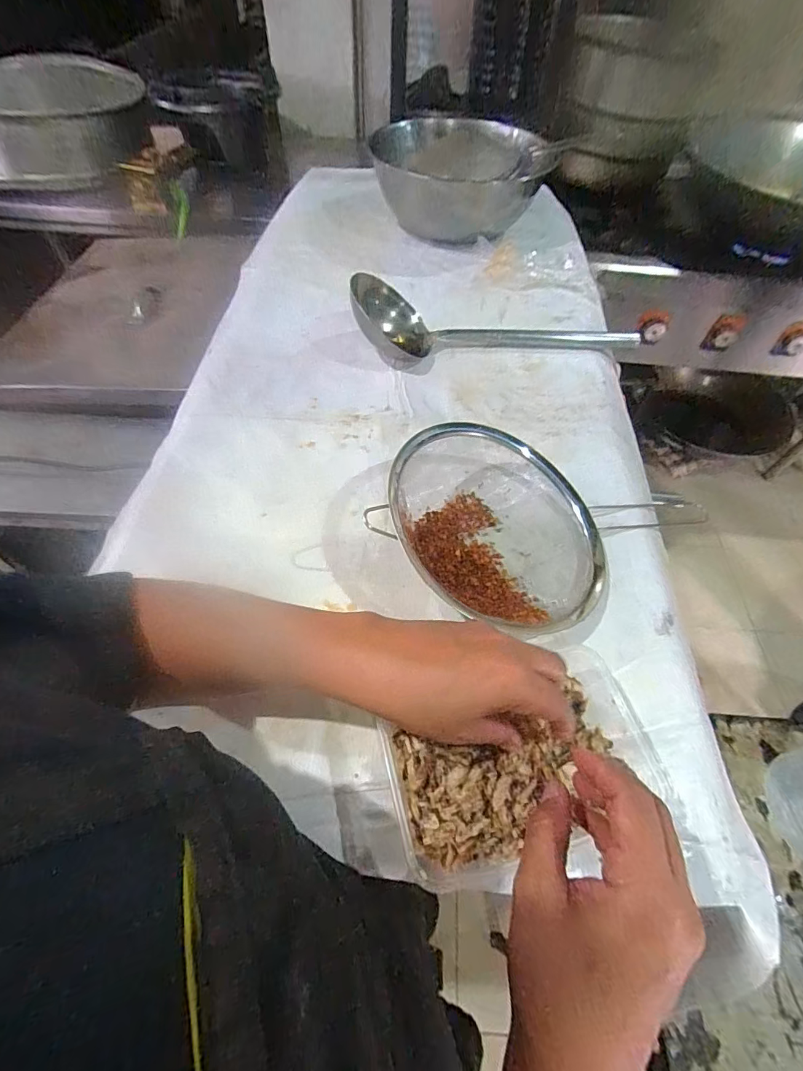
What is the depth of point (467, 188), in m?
0.791
